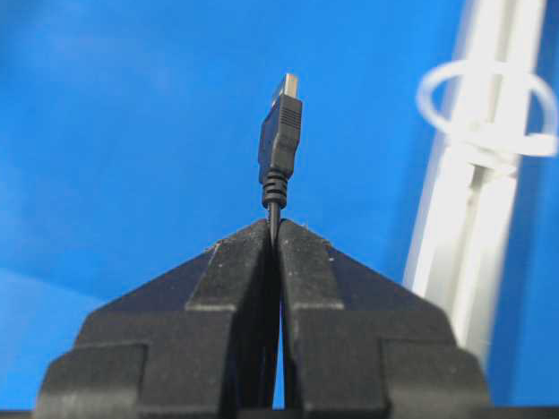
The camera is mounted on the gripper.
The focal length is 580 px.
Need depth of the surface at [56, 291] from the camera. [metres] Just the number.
0.239
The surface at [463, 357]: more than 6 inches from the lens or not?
no
